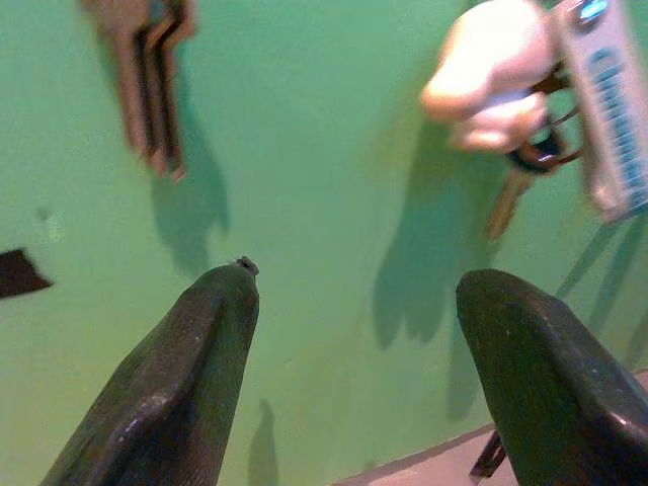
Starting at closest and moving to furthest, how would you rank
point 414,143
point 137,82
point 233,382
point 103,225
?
1. point 233,382
2. point 137,82
3. point 103,225
4. point 414,143

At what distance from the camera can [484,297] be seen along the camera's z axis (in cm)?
8.9

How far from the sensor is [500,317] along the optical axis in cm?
8.1

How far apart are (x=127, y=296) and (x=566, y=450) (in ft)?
0.465

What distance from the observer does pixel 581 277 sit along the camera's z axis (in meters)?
0.275

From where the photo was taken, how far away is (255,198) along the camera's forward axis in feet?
0.496

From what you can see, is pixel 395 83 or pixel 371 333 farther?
pixel 371 333

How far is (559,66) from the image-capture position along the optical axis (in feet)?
0.381

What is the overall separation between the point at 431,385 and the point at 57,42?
0.262 metres

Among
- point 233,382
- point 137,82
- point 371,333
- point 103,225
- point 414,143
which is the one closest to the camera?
point 233,382

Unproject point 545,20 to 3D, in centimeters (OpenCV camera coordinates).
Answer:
(5.9, -6.0, 11.1)

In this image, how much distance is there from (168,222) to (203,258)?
2.0cm

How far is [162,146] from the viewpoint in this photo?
0.387 feet

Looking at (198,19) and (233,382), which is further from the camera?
(198,19)

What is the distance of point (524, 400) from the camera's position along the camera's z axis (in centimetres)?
7.2

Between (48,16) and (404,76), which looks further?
(404,76)

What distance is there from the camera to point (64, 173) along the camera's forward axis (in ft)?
0.401

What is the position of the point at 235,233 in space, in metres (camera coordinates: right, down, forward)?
(-0.034, -0.004, 0.155)

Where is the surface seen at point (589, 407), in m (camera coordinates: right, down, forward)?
(0.037, 0.023, 0.058)

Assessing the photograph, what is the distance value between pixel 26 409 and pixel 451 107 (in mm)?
189

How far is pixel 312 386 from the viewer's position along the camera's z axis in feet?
0.731

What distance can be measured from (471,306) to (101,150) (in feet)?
0.368

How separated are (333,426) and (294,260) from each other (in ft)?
0.444
